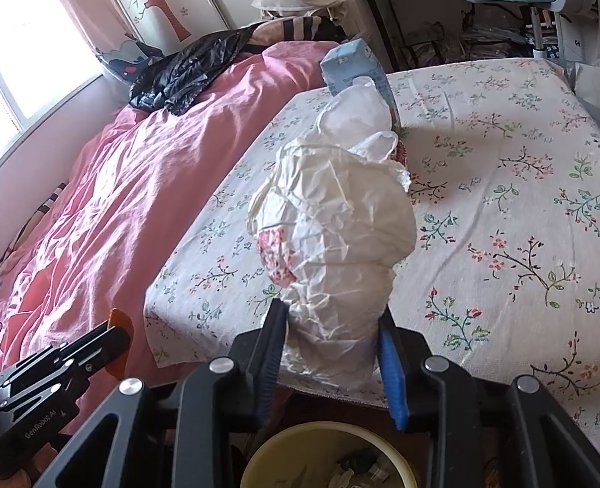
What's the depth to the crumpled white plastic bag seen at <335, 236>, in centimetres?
10.2

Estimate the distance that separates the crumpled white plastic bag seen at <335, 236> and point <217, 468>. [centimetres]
7.8

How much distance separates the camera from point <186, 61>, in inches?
39.4

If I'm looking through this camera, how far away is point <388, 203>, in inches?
4.2

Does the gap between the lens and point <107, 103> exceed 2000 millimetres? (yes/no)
No

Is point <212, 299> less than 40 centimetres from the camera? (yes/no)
Yes

